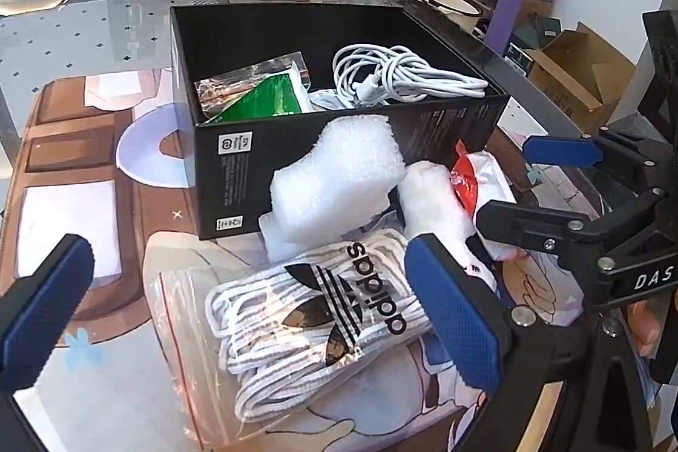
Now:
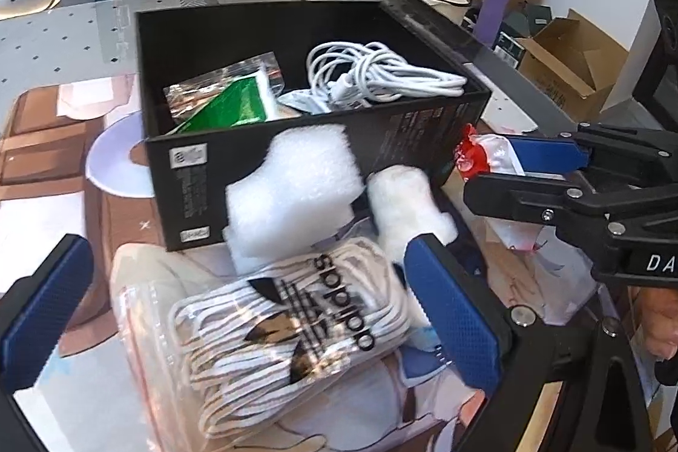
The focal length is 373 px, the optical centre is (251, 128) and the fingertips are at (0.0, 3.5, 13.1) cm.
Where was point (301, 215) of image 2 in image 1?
[346, 200]
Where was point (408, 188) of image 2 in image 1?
[434, 182]
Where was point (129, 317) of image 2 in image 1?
[166, 302]
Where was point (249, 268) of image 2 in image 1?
[285, 254]
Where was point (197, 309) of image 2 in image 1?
[234, 295]
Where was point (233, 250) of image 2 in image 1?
[268, 238]
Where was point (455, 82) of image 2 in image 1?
[478, 85]
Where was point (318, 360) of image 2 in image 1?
[352, 344]
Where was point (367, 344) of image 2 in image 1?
[398, 328]
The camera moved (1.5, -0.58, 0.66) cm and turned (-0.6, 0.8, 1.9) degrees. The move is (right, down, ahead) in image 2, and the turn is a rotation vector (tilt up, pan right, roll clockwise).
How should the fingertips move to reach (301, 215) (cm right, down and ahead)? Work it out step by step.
In image 1: (346, 200)
Lens distortion: small
With the camera's turn undone = (346, 200) rotated by (0.6, -0.8, -1.9) degrees = (343, 193)
Shift in x = 343 - 301 = 42 px
Pixels from centre = 343 - 251 = 92 px
Depth = (focal length · move right - pixels from centre · move ahead) / shift = (373 · 1.5 - 92 · 0.66) / 42 = (559.5 - 60.72) / 42 = 498.78 / 42 = 11.9 cm
Right of the camera = (x - centre x) · depth / focal length = (301 - 251) · 11.9 / 373 = 1.6 cm
Down from the camera = (y - centre y) · depth / focal length = (215 - 128) · 11.9 / 373 = 2.8 cm
Offset = (right, down, depth) - fingertips = (1.6, 2.8, 11.9) - (0.0, 3.5, 13.1) = (1.6, -0.7, -1.2) cm
If I closed now, would that point be between the fingertips? yes
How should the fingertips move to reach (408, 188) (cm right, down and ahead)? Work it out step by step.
In image 1: (434, 182)
Lens distortion: too large to triangulate
Depth ≈ 16.5 cm
Right of the camera ≈ 7.5 cm
Down from the camera ≈ 2.8 cm
Offset = (right, down, depth) - fingertips = (7.5, 2.8, 16.5) - (0.0, 3.5, 13.1) = (7.5, -0.7, 3.4) cm
If I closed now, would that point be between the fingertips? no
